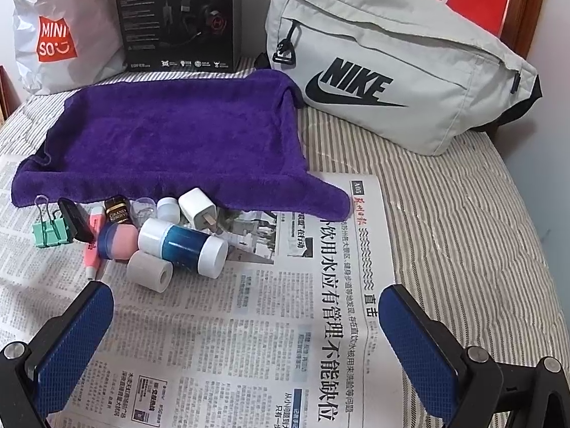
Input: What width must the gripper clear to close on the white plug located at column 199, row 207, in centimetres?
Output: 3 cm
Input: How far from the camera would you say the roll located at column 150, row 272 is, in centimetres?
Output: 24 cm
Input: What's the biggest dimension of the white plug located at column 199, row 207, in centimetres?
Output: 5 cm
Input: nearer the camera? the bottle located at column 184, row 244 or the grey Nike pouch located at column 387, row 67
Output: The bottle
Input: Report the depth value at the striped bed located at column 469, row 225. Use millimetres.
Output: 305 mm
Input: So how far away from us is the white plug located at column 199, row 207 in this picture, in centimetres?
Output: 29 cm
